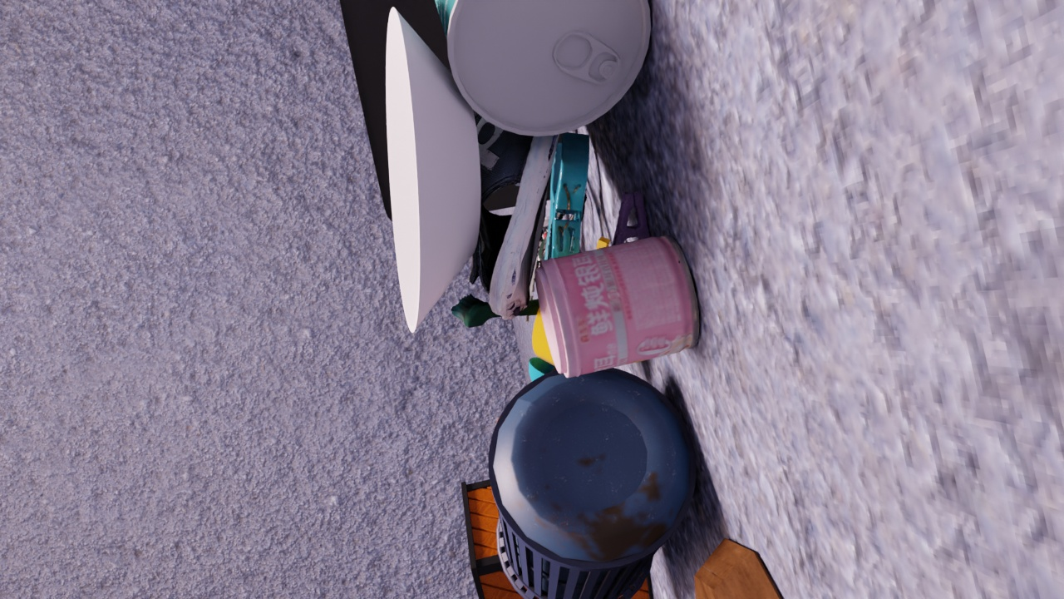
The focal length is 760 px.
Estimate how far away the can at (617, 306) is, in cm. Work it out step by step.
Endpoints: (542, 324), (695, 290)
Real size: about 8.7 cm
Apparent size = sqrt((695 - 542)^2 + (324 - 290)^2) = 157 px
Distance from the camera = focal length * real size / apparent size = 760 * 8.7 / 157 = 42.1 cm
